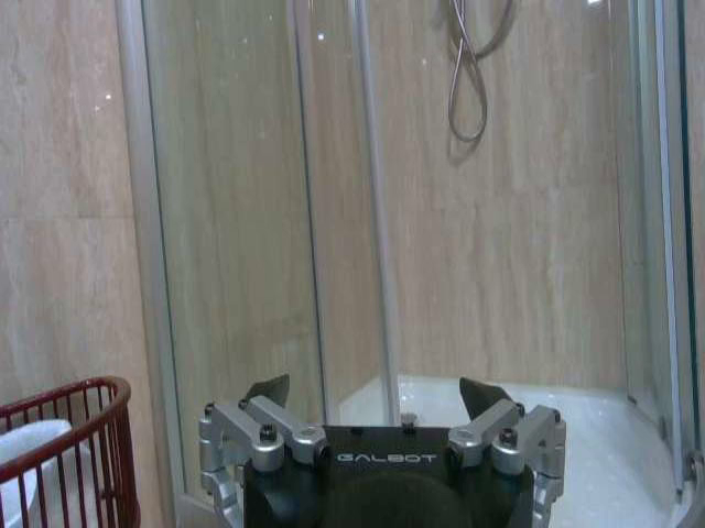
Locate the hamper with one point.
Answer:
(65,441)

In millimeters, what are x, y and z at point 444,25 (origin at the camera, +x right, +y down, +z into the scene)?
(281, -585, 1148)

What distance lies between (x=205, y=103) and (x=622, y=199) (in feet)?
3.381

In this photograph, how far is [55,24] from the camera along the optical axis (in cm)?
52.8

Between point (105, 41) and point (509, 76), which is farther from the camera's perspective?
point (509, 76)

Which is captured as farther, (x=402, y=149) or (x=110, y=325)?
(x=402, y=149)

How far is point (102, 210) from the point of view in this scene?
567 mm

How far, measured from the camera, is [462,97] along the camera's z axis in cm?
114.0

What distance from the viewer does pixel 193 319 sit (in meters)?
0.644

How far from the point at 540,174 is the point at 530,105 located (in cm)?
15.6

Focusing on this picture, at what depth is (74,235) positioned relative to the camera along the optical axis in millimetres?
533

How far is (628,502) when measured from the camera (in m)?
0.695

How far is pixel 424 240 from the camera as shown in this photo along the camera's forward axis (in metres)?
1.231

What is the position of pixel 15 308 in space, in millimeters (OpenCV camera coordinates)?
(-458, 42, 477)

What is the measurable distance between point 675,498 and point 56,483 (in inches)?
36.60

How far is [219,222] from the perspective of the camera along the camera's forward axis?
599mm

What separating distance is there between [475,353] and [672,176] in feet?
2.139

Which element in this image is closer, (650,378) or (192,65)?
(192,65)
